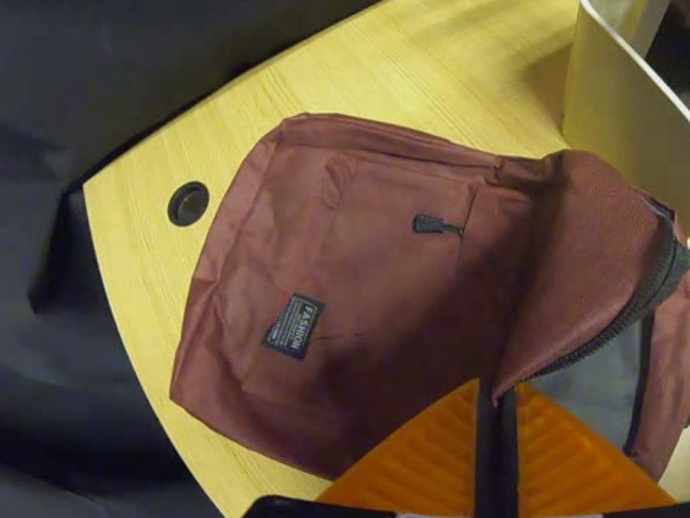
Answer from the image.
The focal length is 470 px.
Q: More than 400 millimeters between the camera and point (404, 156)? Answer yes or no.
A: No
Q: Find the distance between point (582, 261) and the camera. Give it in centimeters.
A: 16.1
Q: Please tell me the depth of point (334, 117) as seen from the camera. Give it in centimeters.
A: 33.9
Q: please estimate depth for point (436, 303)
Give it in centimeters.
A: 32.2
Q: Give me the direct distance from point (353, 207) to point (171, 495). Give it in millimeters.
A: 432
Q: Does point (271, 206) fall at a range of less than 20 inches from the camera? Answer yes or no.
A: Yes
